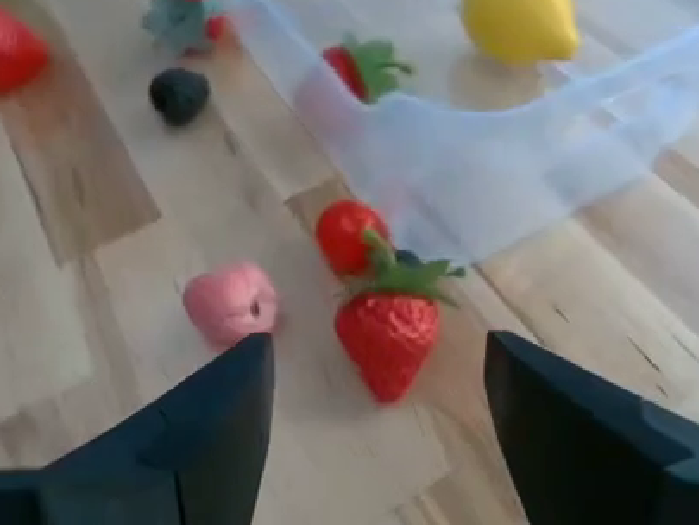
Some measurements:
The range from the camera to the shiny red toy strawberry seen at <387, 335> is 0.169 m.
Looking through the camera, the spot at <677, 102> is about 0.254 m away.
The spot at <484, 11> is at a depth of 0.249 m.
